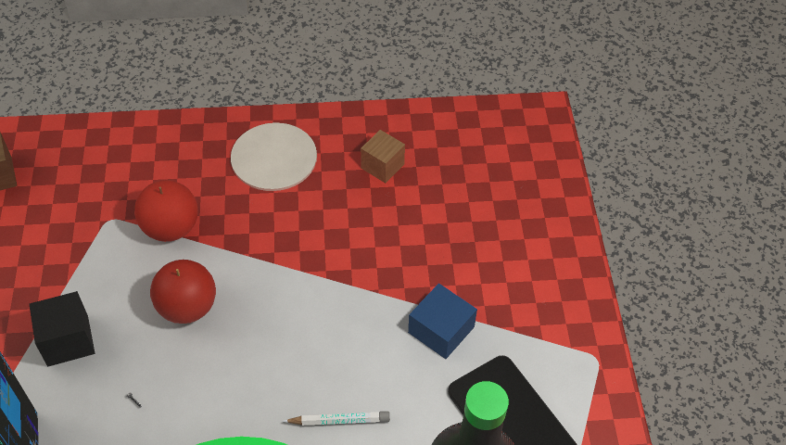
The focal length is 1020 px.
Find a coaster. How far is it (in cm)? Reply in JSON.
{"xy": [273, 157], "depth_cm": 123.8}
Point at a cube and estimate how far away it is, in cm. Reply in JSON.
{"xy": [382, 156], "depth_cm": 119.8}
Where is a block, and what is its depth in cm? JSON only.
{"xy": [442, 321], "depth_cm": 106.7}
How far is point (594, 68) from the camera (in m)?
2.640
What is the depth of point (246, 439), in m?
1.011
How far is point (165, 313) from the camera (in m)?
1.068
